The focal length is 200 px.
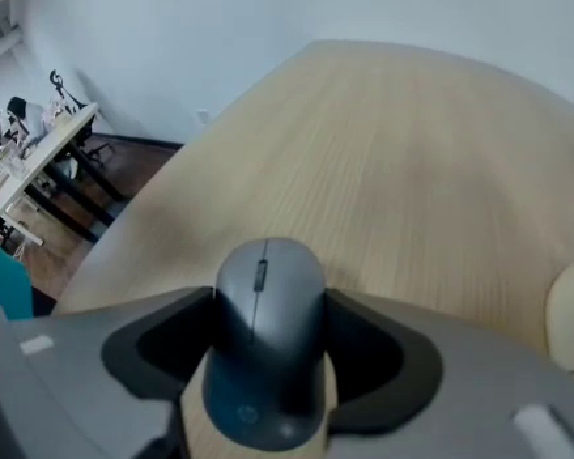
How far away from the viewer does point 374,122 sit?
0.223m

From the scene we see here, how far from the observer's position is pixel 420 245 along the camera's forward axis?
0.144 m

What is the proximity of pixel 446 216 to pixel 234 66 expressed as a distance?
3.228ft

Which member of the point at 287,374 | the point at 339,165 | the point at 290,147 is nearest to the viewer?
the point at 287,374

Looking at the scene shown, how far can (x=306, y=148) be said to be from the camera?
8.42 inches

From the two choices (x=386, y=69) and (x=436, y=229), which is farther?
(x=386, y=69)

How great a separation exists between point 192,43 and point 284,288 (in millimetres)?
1138

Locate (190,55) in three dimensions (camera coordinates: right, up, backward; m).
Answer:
(-0.477, 0.868, -0.684)

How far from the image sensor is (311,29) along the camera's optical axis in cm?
47.4

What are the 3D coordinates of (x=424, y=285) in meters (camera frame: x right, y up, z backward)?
(0.099, -0.043, -0.130)

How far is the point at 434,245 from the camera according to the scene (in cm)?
14.2

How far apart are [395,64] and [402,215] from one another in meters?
0.407

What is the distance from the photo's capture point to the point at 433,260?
0.137 m

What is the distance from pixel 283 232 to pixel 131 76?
1728 millimetres

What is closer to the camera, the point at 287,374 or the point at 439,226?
the point at 287,374

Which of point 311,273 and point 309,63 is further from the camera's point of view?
point 309,63

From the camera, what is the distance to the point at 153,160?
153.8 centimetres

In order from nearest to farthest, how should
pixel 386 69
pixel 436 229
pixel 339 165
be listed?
1. pixel 436 229
2. pixel 339 165
3. pixel 386 69

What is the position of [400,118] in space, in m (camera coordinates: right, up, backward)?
(0.157, 0.143, -0.222)

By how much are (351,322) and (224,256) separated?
0.383 ft

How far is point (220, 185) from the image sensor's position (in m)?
0.203

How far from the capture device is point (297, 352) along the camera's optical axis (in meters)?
0.079

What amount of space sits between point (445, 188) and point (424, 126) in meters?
0.107
